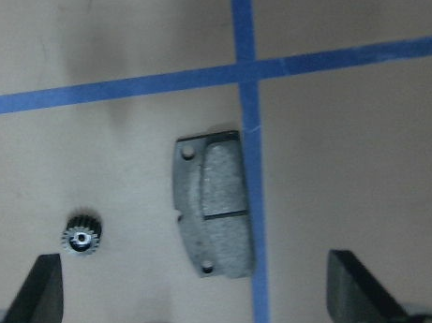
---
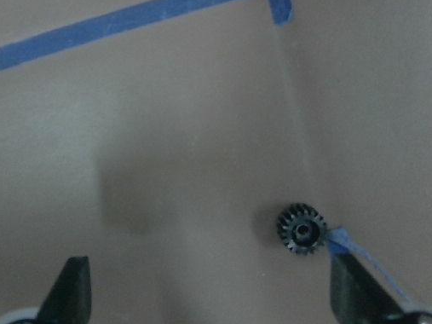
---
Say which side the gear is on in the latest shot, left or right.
right

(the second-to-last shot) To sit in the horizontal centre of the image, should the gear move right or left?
right

